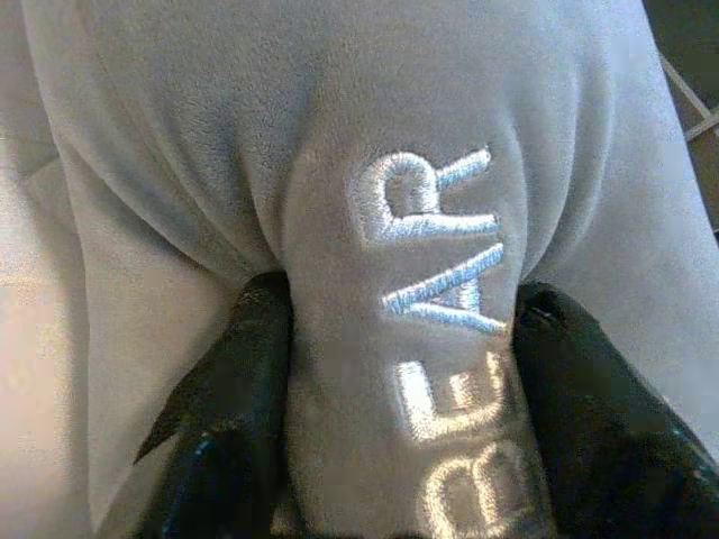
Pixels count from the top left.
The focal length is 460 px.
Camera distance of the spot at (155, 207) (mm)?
Looks like 92 mm.
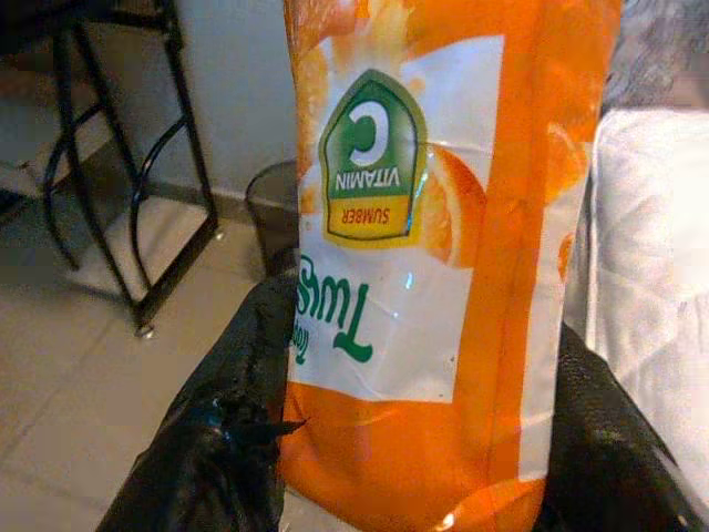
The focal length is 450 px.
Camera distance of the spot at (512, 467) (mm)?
Looks like 58 mm.
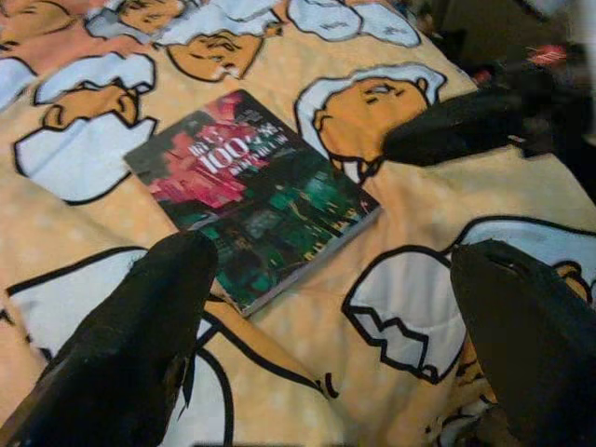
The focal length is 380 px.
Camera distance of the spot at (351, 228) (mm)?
Looks like 303 mm.
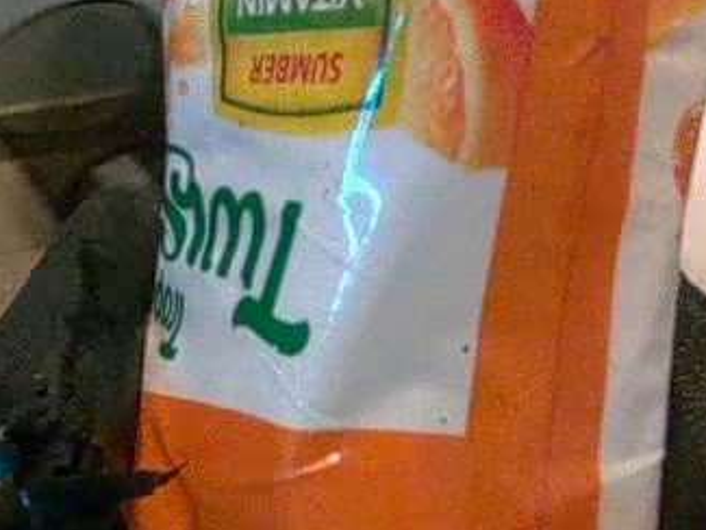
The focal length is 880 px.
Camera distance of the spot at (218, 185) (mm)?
Looks like 65 mm.
